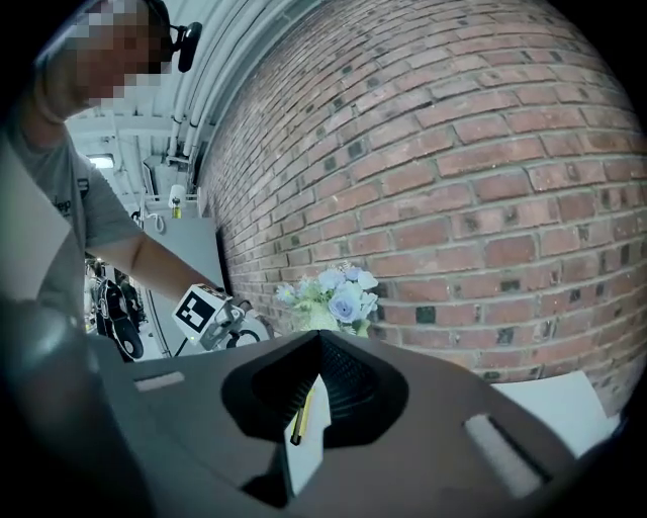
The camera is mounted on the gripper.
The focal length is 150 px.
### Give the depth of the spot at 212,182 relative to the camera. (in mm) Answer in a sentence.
The camera is separated from the spot at 212,182 by 1146 mm.

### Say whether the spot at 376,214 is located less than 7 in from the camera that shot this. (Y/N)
N

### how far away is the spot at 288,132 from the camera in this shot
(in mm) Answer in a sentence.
The spot at 288,132 sits 459 mm from the camera.

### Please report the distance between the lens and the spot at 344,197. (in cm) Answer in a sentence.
The z-distance from the camera to the spot at 344,197 is 37.2 cm.

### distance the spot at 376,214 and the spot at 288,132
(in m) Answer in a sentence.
The spot at 288,132 lies at a distance from the spot at 376,214 of about 0.458 m.

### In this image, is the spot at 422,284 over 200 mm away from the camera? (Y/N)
Y

